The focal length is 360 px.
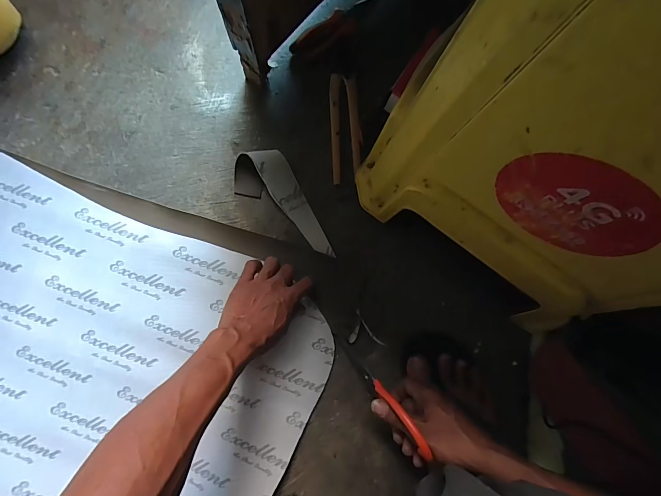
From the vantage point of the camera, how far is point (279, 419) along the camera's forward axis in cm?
50.5

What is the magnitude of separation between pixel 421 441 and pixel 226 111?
54.2 centimetres

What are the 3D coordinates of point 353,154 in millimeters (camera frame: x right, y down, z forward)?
(36, -145, 552)

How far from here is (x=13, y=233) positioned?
54.2 cm

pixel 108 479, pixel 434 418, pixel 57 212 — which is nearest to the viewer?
pixel 108 479

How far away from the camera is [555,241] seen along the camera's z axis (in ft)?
1.073

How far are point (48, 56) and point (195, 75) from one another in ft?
0.782

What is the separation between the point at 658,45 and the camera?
16.6 centimetres

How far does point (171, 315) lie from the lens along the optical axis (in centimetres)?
53.1

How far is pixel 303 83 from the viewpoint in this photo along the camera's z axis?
57.3 cm

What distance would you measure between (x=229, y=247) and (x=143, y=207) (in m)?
0.150

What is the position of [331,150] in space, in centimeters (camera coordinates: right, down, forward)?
(0.2, -15.3, 55.6)

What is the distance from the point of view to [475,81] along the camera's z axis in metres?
0.250

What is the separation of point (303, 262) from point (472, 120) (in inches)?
12.81

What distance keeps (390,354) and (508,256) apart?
0.220 m

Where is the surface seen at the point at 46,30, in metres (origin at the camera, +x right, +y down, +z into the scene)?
(-0.465, -0.356, 0.582)

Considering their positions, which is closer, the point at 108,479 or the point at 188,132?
the point at 108,479

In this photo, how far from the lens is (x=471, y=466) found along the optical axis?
36.5 cm

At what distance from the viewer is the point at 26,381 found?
1.696 feet

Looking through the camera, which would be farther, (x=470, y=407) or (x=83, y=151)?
(x=83, y=151)

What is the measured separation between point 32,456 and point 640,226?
2.474ft

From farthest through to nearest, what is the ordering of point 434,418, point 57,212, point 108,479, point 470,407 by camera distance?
point 57,212 > point 470,407 > point 434,418 > point 108,479
